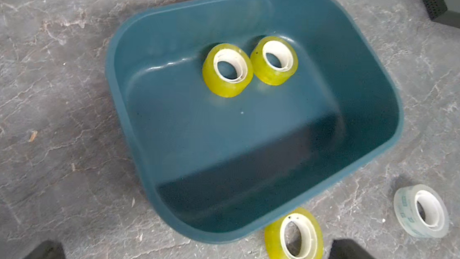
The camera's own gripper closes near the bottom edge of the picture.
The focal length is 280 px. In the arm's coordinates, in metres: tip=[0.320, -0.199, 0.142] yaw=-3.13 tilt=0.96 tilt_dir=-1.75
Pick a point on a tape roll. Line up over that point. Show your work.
Tape roll: pixel (430, 226)
Where the gripper would land: (146, 253)
Gap right in the image ≈ 0.272 m
Gap up in the image ≈ 0.020 m
Image right, in the arm's axes = (cos(yaw), sin(yaw)) = (cos(-3.13), sin(-3.13)) = (-1.000, -0.012)
Image up, in the arm's axes = (-sin(yaw), cos(yaw)) = (0.012, -1.000)
Move = gap right × image right + gap up × image up = 0.272 × (-1.000, -0.012) + 0.020 × (0.012, -1.000) = (-0.272, -0.023) m
Target = tip + move = (0.320, -0.199) + (-0.272, -0.023) = (0.048, -0.222) m
Length of the move = √((-0.272)² + (-0.023)²) = 0.273 m
Lined up already (within 0.02 m)? 0.273 ≥ 0.02, so no
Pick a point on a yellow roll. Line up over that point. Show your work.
Yellow roll: pixel (273, 45)
Where the gripper would land: (146, 253)
Gap right in the image ≈ 0.122 m
Gap up in the image ≈ 0.189 m
Image right, in the arm's axes = (cos(yaw), sin(yaw)) = (cos(-3.13), sin(-3.13)) = (-1.000, -0.012)
Image up, in the arm's axes = (-sin(yaw), cos(yaw)) = (0.012, -1.000)
Move = gap right × image right + gap up × image up = 0.122 × (-1.000, -0.012) + 0.189 × (0.012, -1.000) = (-0.120, -0.190) m
Target = tip + move = (0.320, -0.199) + (-0.120, -0.190) = (0.200, -0.389) m
Length of the move = √((-0.120)² + (-0.190)²) = 0.225 m
Lined up already (within 0.02 m)? 0.225 ≥ 0.02, so no
